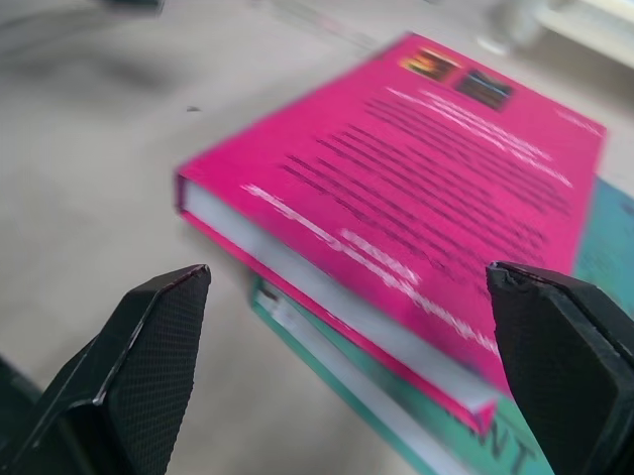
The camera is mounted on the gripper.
sensor-to-point at (474,157) distance (inches) = 8
the point at (276,259) z-depth (inches) = 6
distance from camera to the point at (354,463) (inches) = 6
the point at (155,357) depth (from camera) (inches) = 3
